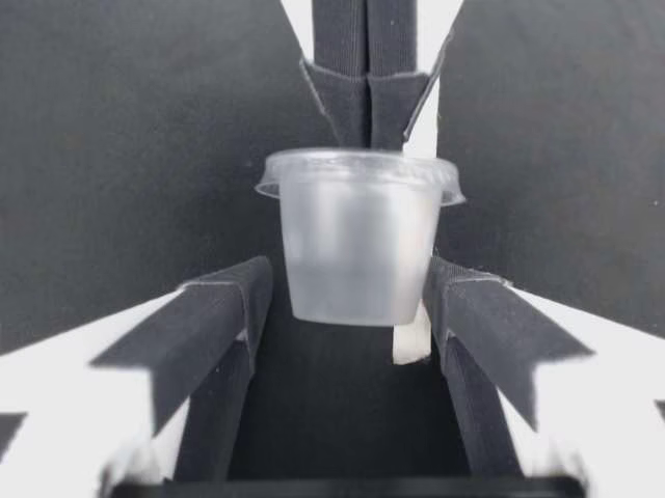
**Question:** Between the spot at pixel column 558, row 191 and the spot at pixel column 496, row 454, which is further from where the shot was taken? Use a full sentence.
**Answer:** Comparing how far the spot at pixel column 496, row 454 and the spot at pixel column 558, row 191 are from the camera, the farther is the spot at pixel column 558, row 191.

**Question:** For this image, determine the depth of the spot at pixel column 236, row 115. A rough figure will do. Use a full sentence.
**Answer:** By my estimate, the spot at pixel column 236, row 115 is 17 cm from the camera.

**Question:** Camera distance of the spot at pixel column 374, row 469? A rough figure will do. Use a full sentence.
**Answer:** Seen from the camera, the spot at pixel column 374, row 469 lies at a depth of 15 cm.

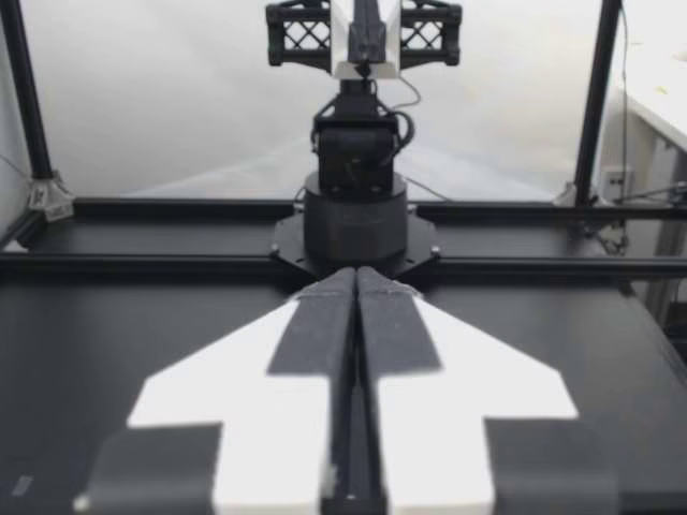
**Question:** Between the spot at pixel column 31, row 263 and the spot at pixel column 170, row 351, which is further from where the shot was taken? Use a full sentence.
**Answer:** Comparing how far the spot at pixel column 170, row 351 and the spot at pixel column 31, row 263 are from the camera, the farther is the spot at pixel column 31, row 263.

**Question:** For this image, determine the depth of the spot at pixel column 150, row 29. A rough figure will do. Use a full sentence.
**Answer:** By my estimate, the spot at pixel column 150, row 29 is 91 cm from the camera.

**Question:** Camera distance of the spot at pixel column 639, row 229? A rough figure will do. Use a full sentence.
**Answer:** Seen from the camera, the spot at pixel column 639, row 229 lies at a depth of 112 cm.

